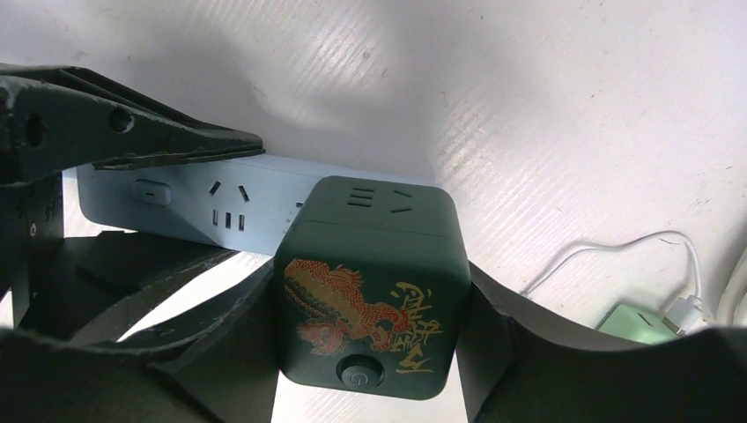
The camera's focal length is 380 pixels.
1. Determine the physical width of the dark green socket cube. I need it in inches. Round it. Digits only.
2
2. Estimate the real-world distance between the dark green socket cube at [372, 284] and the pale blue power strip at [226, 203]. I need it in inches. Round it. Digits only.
4
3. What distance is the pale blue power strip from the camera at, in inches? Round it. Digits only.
7
